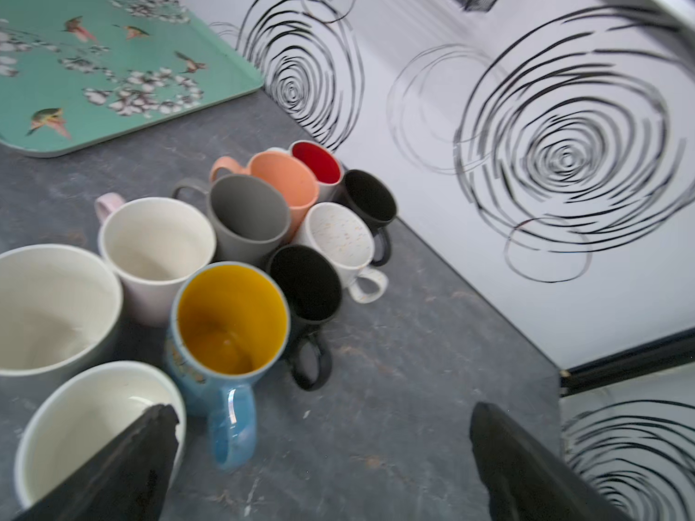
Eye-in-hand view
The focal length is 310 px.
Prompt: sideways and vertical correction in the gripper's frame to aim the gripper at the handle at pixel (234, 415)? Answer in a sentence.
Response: In the gripper's own frame, pointing the fingers straight at the handle at pixel (234, 415) calls for a shift of 2.3 inches to the left and 3.9 inches down.

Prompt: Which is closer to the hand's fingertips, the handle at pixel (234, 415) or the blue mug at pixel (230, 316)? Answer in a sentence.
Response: The handle is nearest.

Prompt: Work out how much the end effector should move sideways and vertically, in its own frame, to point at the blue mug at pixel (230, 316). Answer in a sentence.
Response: It's 3.4 inches to the left and 4.2 inches down in the gripper's frame.

